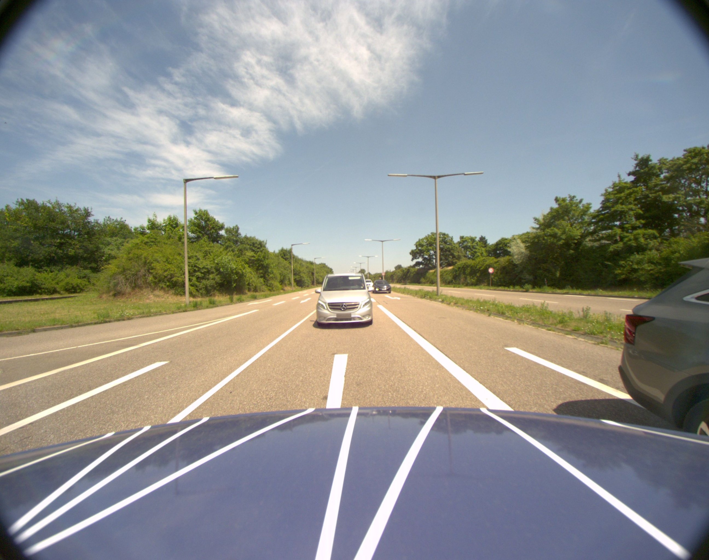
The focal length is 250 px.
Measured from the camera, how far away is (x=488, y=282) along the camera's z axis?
34545 mm

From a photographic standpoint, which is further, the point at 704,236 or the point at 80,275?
the point at 80,275

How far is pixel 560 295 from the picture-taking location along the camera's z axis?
59.7 feet

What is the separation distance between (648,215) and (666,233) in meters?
3.07

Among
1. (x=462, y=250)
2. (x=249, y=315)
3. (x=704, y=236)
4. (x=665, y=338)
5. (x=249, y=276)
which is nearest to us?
(x=665, y=338)

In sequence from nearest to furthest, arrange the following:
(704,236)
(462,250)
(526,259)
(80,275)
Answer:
(704,236) → (526,259) → (80,275) → (462,250)

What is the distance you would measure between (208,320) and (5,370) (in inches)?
260

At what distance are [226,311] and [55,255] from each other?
38.7 m

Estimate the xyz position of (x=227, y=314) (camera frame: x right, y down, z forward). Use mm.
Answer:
(-7266, 1794, 14099)

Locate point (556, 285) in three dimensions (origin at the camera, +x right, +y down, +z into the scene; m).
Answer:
(18.87, 0.20, 23.44)

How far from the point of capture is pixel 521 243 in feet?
88.2

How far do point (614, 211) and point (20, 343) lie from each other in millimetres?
33798

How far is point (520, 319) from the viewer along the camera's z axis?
8.42 meters

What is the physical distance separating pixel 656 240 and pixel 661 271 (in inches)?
141

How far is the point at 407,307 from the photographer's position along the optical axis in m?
14.5

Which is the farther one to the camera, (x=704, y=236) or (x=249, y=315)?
(x=704, y=236)

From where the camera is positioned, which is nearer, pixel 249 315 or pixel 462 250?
pixel 249 315

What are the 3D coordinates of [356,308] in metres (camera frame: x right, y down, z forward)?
(0.00, 0.80, 7.86)

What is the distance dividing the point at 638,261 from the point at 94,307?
38471mm

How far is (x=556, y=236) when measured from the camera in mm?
22628

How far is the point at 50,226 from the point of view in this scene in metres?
33.9

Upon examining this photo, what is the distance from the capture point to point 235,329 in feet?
30.2

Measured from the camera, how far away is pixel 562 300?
1546 cm
